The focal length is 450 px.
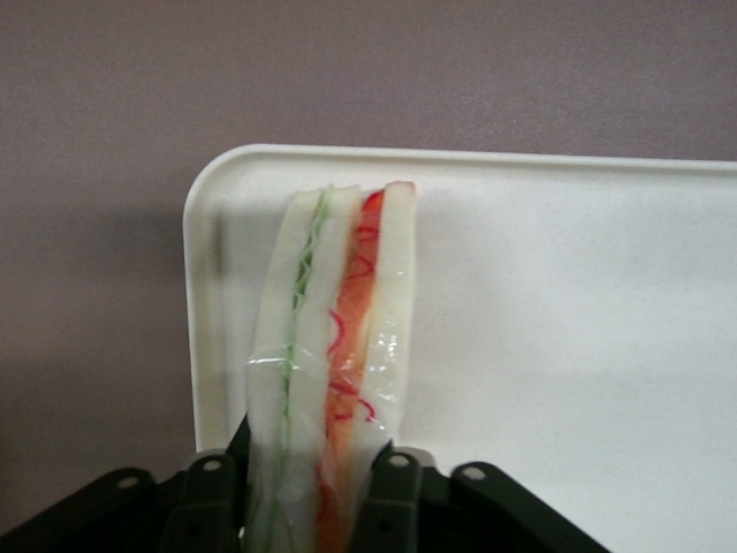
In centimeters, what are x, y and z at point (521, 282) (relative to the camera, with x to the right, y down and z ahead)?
(6.5, 0.0, 19.3)

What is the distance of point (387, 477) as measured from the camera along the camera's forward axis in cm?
11.0

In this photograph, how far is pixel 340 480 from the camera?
4.26 inches

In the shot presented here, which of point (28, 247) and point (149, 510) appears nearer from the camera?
point (149, 510)

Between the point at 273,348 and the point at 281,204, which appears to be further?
the point at 281,204

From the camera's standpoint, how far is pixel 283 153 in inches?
7.34

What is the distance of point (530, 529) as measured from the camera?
0.091 m

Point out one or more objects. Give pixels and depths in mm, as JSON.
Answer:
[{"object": "sandwich wedge", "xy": [335, 369], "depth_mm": 119}]

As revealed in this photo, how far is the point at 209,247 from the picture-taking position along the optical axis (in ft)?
0.647

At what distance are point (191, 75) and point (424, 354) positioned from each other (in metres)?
0.156

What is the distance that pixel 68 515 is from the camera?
0.313 feet

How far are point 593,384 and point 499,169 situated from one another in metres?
0.104

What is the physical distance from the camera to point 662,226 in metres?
0.185

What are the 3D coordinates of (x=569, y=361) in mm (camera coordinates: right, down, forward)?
(88, 35, 198)

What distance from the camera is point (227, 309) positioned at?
0.668 ft

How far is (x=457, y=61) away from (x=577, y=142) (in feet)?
0.193

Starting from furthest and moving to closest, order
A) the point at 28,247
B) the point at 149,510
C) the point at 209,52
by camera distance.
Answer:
the point at 28,247, the point at 209,52, the point at 149,510

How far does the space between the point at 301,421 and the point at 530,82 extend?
0.511ft
